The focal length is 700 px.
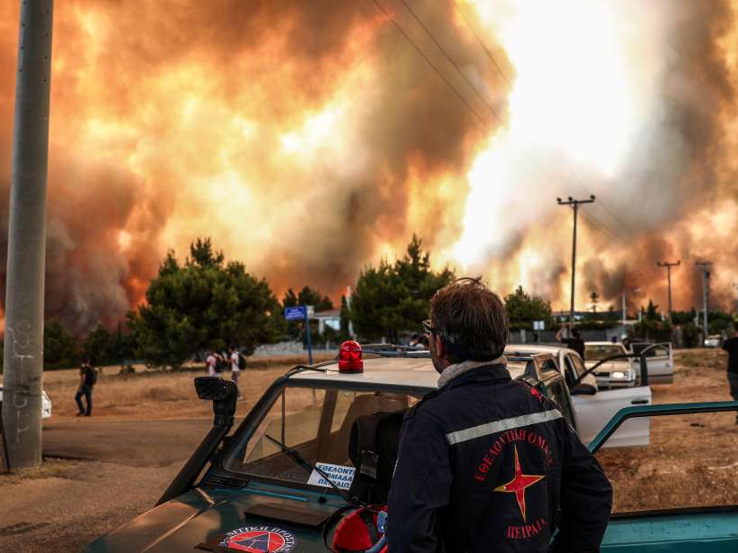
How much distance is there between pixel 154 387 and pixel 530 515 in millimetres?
26616

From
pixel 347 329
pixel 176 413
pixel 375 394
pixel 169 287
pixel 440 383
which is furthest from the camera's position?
pixel 347 329

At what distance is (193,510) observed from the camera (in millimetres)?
3271

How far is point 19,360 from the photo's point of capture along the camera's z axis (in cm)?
879

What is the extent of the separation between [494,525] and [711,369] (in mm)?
32984

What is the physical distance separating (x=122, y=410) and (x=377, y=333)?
33.2 m

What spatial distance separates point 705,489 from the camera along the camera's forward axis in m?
7.29

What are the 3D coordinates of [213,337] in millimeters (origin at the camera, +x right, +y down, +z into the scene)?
(-9763, 3864, 43687)

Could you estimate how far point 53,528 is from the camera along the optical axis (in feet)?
20.6

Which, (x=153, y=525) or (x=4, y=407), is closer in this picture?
(x=153, y=525)

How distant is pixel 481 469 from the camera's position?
6.22ft

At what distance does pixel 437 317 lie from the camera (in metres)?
2.06

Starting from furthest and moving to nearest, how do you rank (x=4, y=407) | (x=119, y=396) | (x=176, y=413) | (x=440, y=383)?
1. (x=119, y=396)
2. (x=176, y=413)
3. (x=4, y=407)
4. (x=440, y=383)

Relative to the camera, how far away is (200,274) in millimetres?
45042

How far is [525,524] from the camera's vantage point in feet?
6.36

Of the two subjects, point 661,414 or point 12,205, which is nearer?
point 661,414

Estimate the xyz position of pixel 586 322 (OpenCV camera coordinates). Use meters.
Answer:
(23.09, 4.94, 76.02)

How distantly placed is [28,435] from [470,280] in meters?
8.39

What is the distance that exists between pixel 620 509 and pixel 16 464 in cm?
712

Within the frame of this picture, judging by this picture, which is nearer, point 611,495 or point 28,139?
point 611,495

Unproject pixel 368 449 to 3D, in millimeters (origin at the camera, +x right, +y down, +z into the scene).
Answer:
(-2, 513, 2078)

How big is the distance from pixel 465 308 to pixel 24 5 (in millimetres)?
9386

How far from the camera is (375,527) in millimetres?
2492
